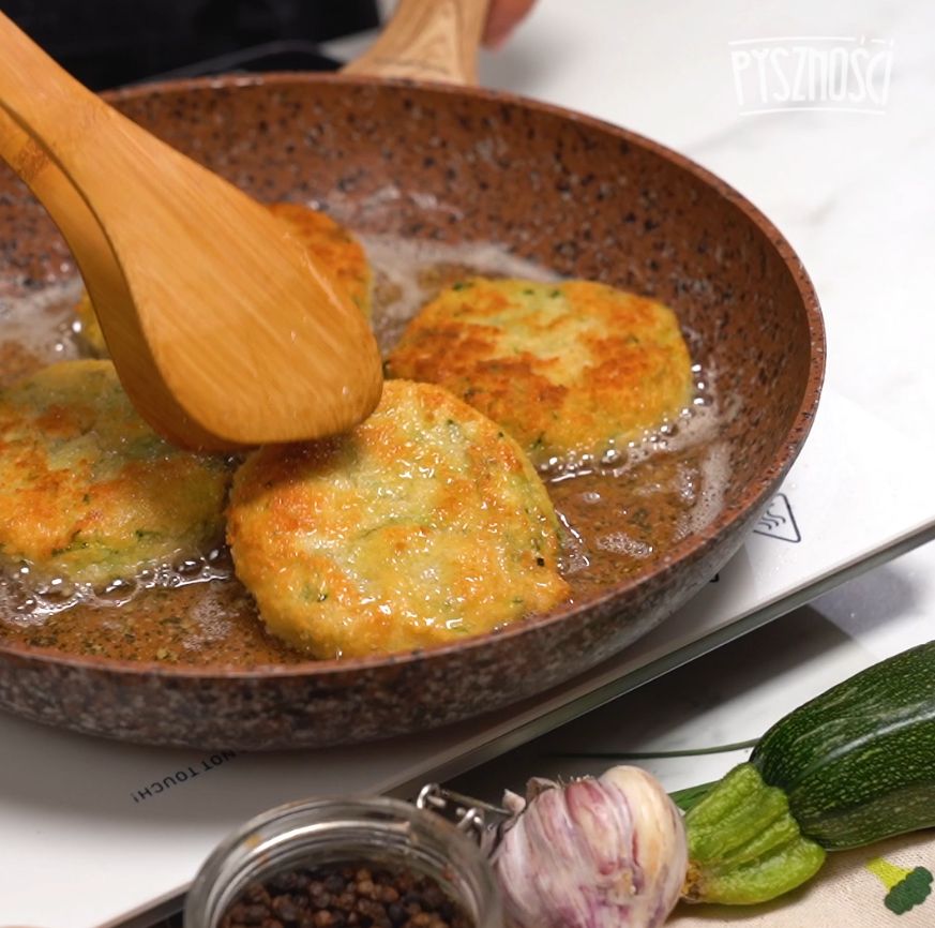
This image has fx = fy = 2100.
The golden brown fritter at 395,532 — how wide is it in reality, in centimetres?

About 8.9 cm across.

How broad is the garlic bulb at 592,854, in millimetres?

It measures about 48 mm.

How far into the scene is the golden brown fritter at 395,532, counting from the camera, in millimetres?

I'd estimate 578 mm.

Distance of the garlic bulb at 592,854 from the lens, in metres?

Around 0.524 m.

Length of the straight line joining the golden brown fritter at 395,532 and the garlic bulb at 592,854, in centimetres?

Straight line: 10.8 cm.

